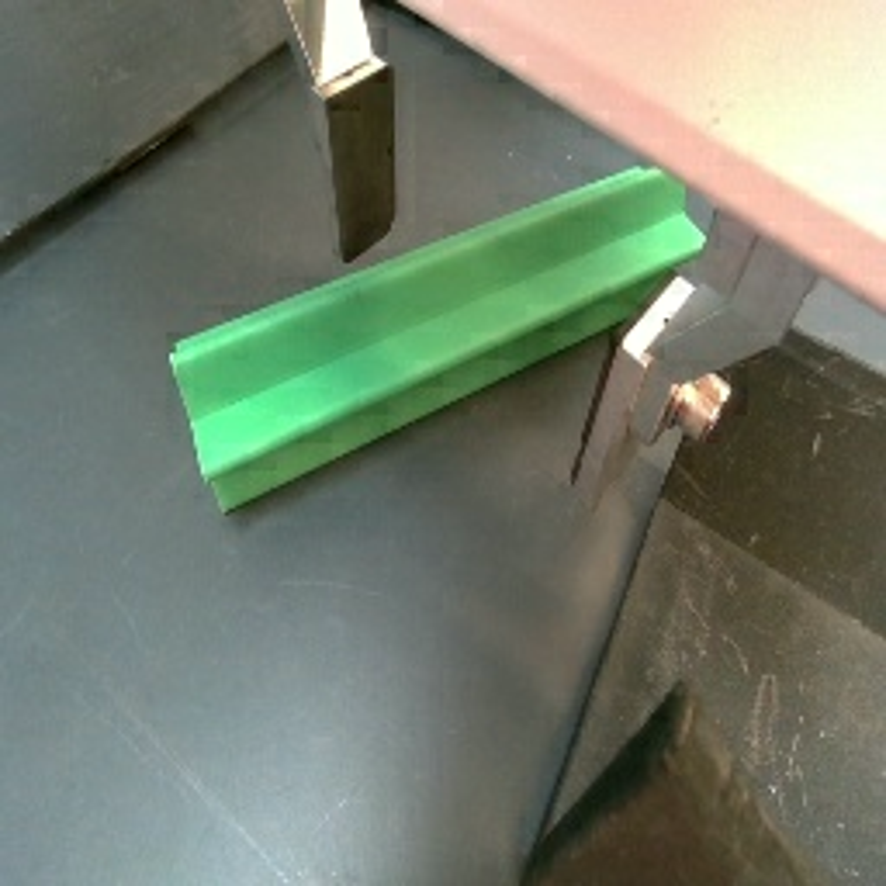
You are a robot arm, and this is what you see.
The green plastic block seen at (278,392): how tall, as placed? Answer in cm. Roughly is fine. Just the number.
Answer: 3
